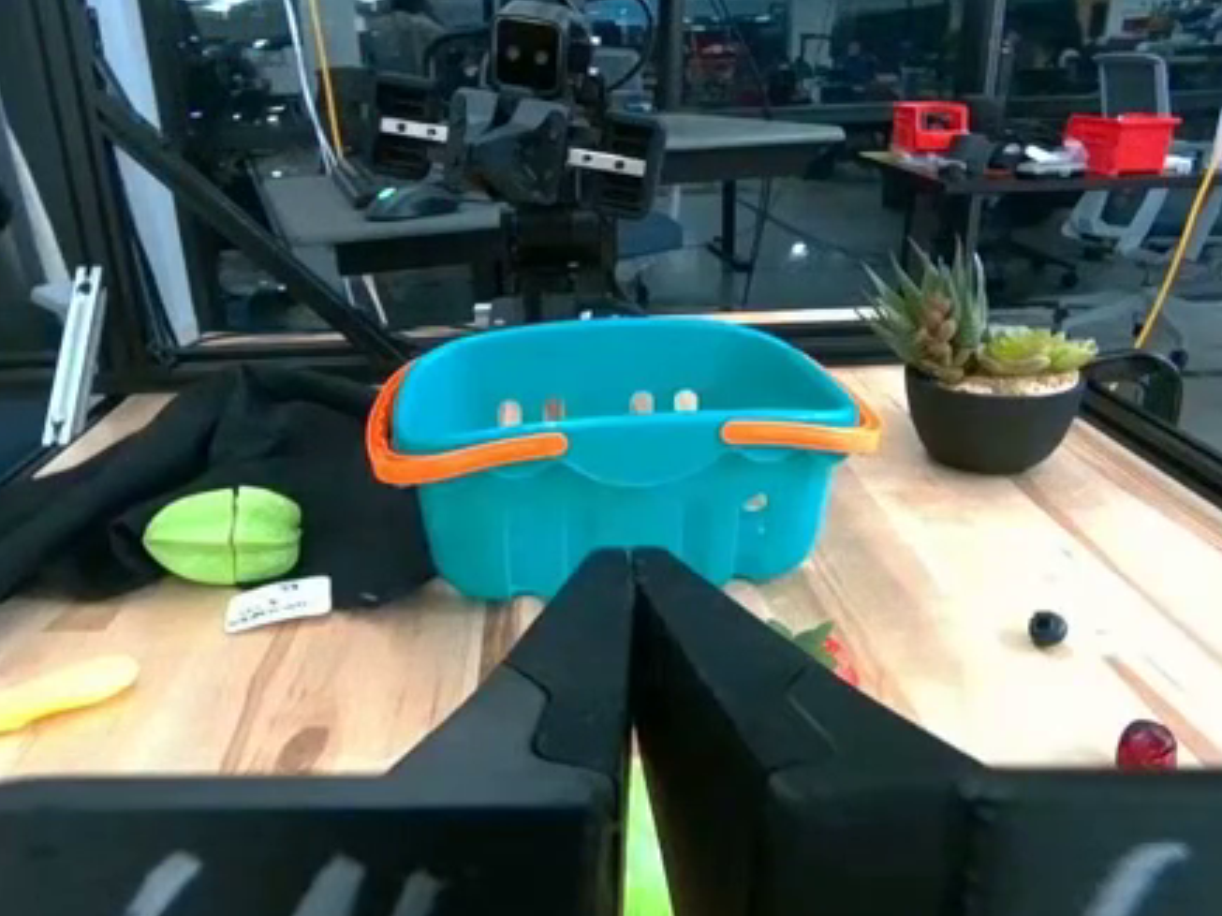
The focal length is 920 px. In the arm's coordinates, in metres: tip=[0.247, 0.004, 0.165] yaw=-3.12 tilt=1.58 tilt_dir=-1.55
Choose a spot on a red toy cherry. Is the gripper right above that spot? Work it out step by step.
Red toy cherry: at (1147, 746)
Going straight down, the gripper lands: below the picture
Offset right in the picture ≈ 0.194 m
Offset up in the picture ≈ 0.162 m
Picture right, in the arm's axes = (cos(yaw), sin(yaw)) = (cos(-3.12), sin(-3.12)) = (-1.000, -0.022)
Picture up, in the arm's axes = (-sin(yaw), cos(yaw)) = (0.022, -1.000)
Move = offset right · picture right + offset up · picture up = 0.194 · (-1.000, -0.022) + 0.162 · (0.022, -1.000) = (-0.190, -0.166) m
Goal = tip + move = (0.247, 0.004) + (-0.190, -0.166) = (0.057, -0.162) m
Distance to move = √((-0.190)² + (-0.166)²) = 0.252 m
Lined up (within 0.02 m)? 0.252 ≥ 0.02, so no
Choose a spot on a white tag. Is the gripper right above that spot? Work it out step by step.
White tag: at (299, 597)
Going straight down, the gripper lands: below the picture
Offset right in the picture ≈ -0.138 m
Offset up in the picture ≈ 0.296 m
Picture right, in the arm's axes = (cos(yaw), sin(yaw)) = (cos(-3.12), sin(-3.12)) = (-1.000, -0.022)
Picture up, in the arm's axes = (-sin(yaw), cos(yaw)) = (0.022, -1.000)
Move = offset right · picture right + offset up · picture up = -0.138 · (-1.000, -0.022) + 0.296 · (0.022, -1.000) = (0.145, -0.293) m
Goal = tip + move = (0.247, 0.004) + (0.145, -0.293) = (0.392, -0.289) m
Distance to move = √(0.145² + (-0.293)²) = 0.327 m
Lined up (within 0.02 m)? 0.327 ≥ 0.02, so no
